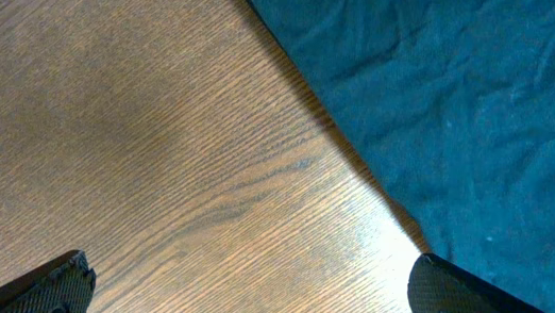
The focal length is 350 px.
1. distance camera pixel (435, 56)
approx. 19.2 centimeters
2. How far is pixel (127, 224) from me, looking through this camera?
approx. 20.8 centimeters
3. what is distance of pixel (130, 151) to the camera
approx. 20.4 centimeters
